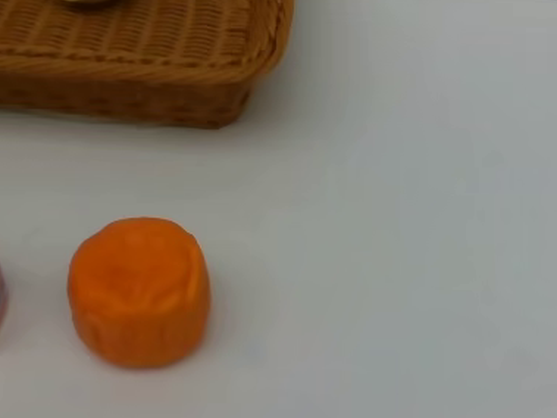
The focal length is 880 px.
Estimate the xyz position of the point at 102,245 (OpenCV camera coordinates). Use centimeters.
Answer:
(-8.0, 1.6, 40.3)

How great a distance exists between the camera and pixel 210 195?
50.8 cm

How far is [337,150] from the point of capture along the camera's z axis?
535mm

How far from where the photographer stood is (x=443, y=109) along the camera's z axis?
1.845ft

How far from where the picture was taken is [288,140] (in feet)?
1.777

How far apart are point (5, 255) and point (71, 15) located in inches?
8.38

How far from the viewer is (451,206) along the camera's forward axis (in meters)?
0.503

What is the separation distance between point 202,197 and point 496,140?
7.19 inches

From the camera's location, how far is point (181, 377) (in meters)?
0.422

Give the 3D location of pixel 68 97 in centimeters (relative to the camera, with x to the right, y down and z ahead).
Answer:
(-12.4, -6.5, 52.8)

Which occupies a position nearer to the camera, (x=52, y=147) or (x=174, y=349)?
(x=174, y=349)

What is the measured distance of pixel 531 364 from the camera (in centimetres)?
42.9

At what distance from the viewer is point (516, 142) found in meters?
0.541

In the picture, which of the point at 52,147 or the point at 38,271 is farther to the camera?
the point at 52,147

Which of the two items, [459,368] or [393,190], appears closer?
[459,368]

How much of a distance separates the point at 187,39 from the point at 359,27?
120 mm

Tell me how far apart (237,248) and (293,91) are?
0.138 m

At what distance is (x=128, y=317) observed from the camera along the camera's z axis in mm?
387

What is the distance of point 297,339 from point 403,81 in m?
0.218

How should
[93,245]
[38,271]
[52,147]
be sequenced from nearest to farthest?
[93,245], [38,271], [52,147]

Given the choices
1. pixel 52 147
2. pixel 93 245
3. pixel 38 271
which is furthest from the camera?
pixel 52 147

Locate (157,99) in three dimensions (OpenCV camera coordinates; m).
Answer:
(-0.070, -0.064, 0.519)

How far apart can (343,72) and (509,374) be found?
0.802ft
